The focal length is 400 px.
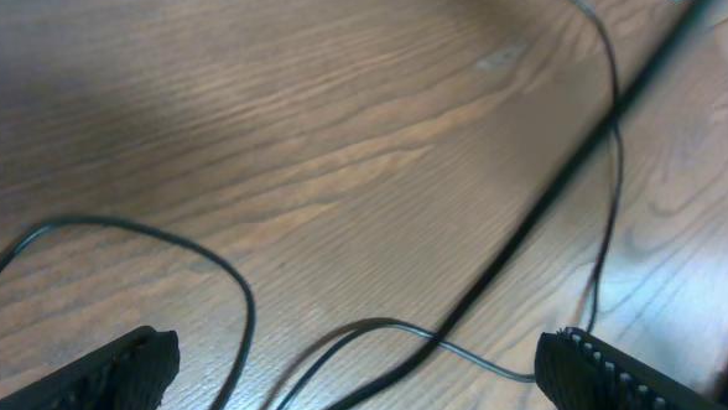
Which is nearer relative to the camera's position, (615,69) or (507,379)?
(507,379)

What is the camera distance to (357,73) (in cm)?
32.1

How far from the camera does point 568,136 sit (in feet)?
1.390

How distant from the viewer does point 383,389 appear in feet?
0.878

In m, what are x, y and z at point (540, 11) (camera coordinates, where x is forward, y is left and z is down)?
(0.457, -0.200, -0.219)

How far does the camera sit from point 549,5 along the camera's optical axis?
468mm

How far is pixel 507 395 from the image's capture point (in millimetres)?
311

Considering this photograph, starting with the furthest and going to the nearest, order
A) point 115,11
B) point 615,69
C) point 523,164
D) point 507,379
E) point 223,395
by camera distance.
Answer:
point 615,69 > point 523,164 > point 507,379 > point 115,11 > point 223,395

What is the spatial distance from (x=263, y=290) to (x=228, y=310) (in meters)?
0.023

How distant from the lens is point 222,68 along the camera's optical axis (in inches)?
10.71

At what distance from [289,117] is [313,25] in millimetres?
84

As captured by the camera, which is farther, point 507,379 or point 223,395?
point 507,379

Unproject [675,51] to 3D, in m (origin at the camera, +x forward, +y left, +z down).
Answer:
(0.585, -0.453, -0.223)

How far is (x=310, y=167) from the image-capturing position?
0.928ft

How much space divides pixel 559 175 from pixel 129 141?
372mm

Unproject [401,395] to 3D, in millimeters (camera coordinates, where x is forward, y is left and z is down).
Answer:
(273, -26, 130)

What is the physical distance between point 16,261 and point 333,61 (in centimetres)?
23.7

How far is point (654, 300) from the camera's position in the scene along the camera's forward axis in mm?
422

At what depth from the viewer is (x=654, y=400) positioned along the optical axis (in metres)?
0.063

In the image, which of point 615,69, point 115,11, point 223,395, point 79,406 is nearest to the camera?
point 79,406

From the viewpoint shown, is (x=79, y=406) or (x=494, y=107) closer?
(x=79, y=406)

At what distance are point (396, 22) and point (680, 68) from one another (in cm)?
48.5

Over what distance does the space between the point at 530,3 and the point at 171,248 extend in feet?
1.473
